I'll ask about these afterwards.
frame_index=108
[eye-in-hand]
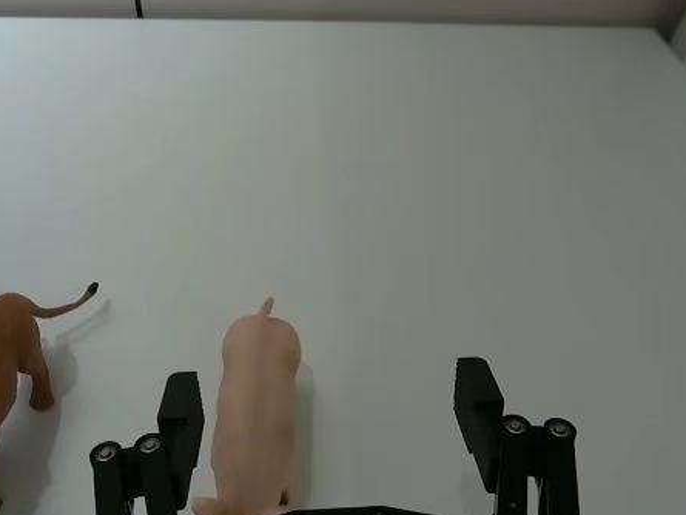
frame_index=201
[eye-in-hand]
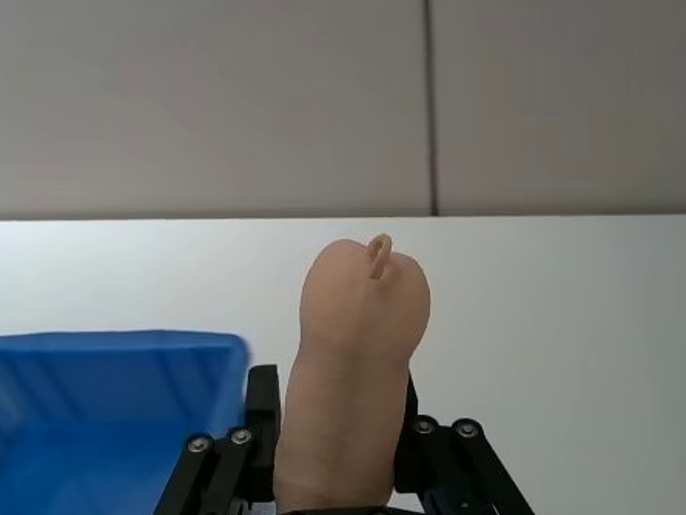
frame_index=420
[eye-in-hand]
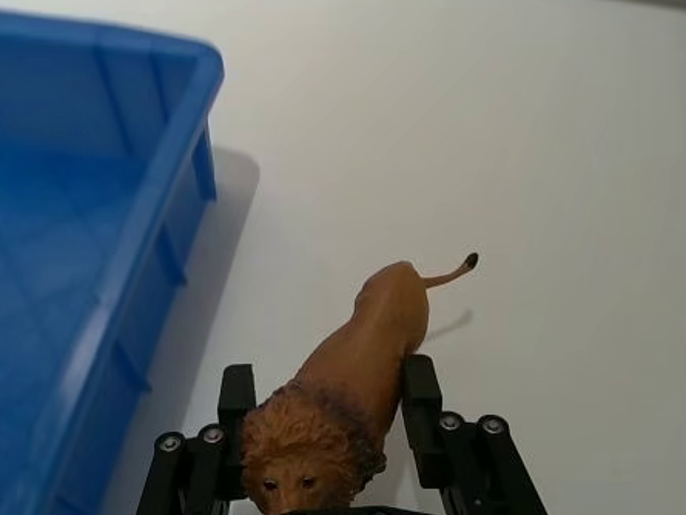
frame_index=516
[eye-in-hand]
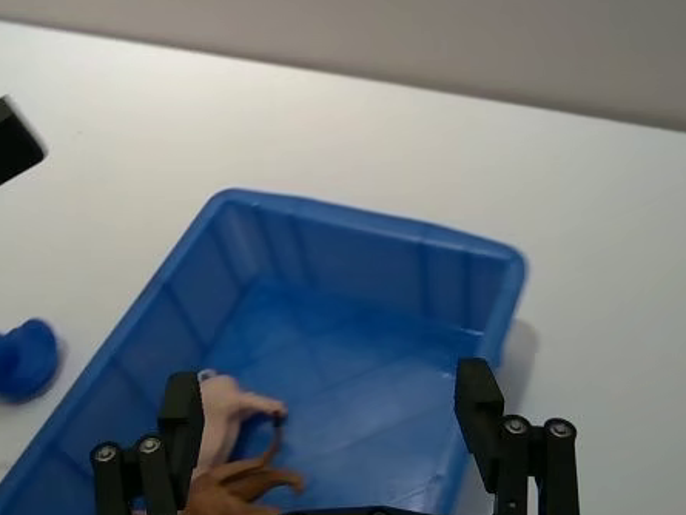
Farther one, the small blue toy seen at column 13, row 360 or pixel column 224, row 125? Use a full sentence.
Comparing the small blue toy seen at column 13, row 360 with pixel column 224, row 125, the object at greater depth is pixel column 224, row 125.
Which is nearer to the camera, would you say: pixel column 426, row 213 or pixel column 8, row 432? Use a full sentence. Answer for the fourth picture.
In the comparison between pixel column 426, row 213 and pixel column 8, row 432, the closer to the camera is pixel column 8, row 432.
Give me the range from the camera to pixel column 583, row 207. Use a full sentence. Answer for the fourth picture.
The camera sees pixel column 583, row 207 at a depth of 40.4 cm.
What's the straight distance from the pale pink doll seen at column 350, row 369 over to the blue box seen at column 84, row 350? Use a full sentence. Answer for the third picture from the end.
A straight line from the pale pink doll seen at column 350, row 369 to the blue box seen at column 84, row 350 would be 25.0 cm long.
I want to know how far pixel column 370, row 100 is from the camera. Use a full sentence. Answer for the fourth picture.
The z-distance from the camera to pixel column 370, row 100 is 50.8 cm.
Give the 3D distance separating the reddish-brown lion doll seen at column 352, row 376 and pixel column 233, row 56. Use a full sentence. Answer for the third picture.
The reddish-brown lion doll seen at column 352, row 376 and pixel column 233, row 56 sit about 24.2 cm from each other.
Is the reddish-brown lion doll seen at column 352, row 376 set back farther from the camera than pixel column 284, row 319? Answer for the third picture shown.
no
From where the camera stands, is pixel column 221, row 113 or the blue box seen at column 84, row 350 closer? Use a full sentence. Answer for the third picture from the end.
Comparing how far pixel column 221, row 113 and the blue box seen at column 84, row 350 are from the camera, the nearer is the blue box seen at column 84, row 350.
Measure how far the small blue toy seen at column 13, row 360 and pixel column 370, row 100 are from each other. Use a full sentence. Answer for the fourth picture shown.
As the crow flies, the small blue toy seen at column 13, row 360 to pixel column 370, row 100 is 33.1 cm.
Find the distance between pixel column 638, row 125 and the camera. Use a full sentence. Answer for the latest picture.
The camera is separated from pixel column 638, row 125 by 45.6 cm.
